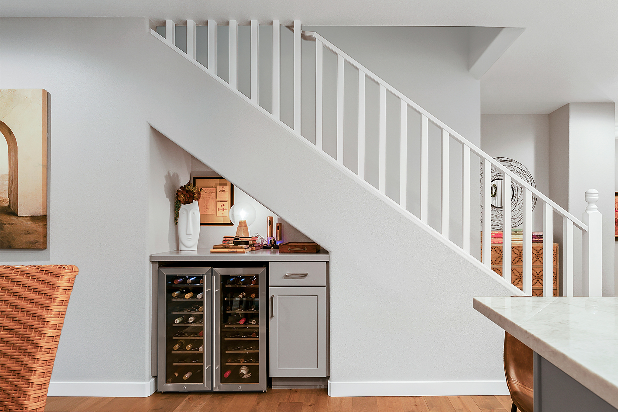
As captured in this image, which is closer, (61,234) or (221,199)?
(61,234)

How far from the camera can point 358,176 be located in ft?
8.95

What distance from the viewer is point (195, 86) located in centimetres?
274

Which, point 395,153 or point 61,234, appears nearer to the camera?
point 61,234

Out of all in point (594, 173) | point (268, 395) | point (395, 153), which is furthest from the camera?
point (594, 173)

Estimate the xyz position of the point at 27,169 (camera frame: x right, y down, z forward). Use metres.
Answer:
(-1.93, -0.25, 2.67)

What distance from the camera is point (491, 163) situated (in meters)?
2.65

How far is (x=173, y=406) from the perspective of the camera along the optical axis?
2.49 m

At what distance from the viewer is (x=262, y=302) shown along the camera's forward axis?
2711mm

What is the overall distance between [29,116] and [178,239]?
1.37 metres

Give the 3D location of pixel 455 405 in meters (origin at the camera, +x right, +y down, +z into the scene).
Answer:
(0.94, 1.28, 2.49)

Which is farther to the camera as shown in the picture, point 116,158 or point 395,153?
point 395,153

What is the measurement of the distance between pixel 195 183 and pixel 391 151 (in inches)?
70.6

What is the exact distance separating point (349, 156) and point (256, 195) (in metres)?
1.01

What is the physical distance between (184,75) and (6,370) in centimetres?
213

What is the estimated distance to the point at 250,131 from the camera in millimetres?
2744

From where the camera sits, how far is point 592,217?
259 centimetres

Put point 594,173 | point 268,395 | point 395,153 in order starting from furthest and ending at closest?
point 594,173 > point 395,153 > point 268,395

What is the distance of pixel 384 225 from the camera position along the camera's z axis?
2.66 meters

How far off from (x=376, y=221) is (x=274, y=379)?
133cm

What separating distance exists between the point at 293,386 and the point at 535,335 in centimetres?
229

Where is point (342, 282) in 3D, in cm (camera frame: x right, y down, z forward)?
(23, 52, 266)

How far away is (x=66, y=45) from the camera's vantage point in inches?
107
